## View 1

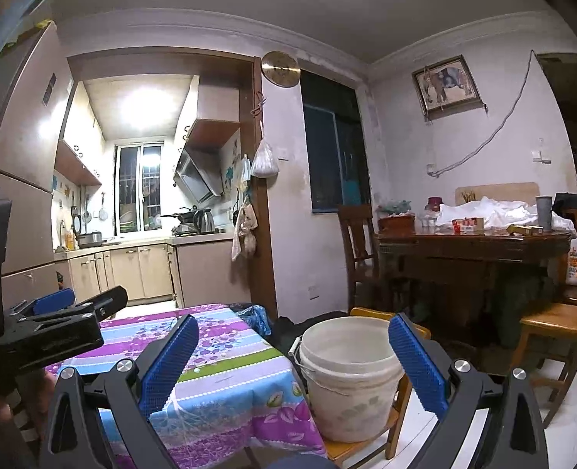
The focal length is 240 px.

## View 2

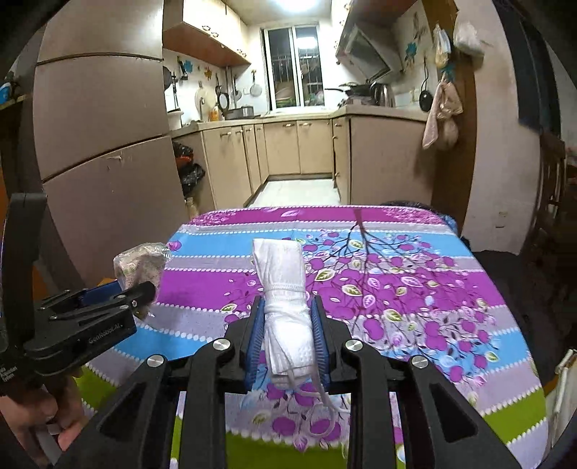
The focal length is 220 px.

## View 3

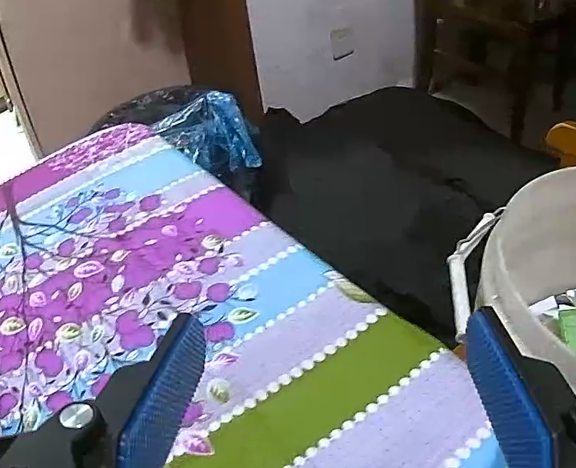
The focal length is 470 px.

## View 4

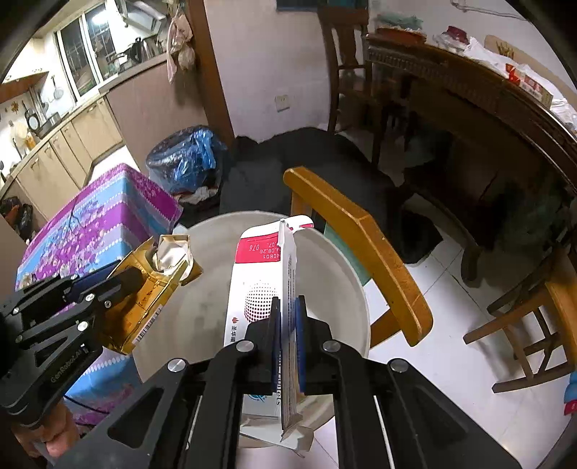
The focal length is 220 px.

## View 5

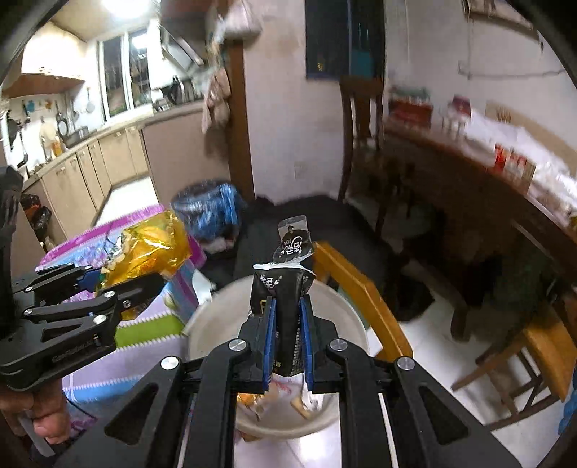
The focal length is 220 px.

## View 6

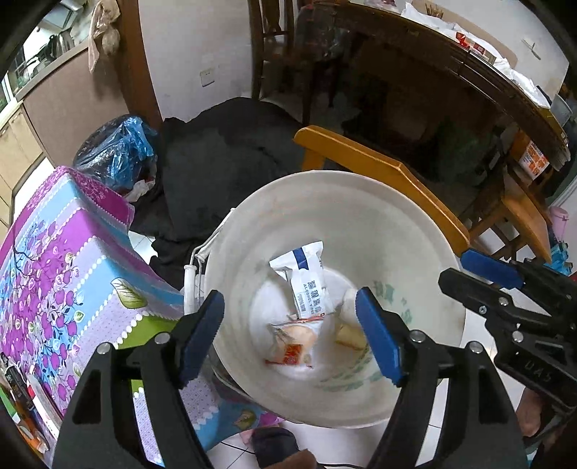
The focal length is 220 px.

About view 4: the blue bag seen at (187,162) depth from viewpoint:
0.9m
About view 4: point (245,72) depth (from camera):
0.8m
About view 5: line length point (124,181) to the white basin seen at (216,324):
2.9m
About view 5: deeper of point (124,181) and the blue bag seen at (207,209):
point (124,181)
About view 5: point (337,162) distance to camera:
1.5m
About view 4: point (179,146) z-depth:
0.9m
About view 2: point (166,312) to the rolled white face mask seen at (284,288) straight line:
0.2m
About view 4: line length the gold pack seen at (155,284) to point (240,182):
0.8m
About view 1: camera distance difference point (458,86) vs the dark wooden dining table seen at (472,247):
0.7m
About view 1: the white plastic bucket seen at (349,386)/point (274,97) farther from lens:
point (274,97)
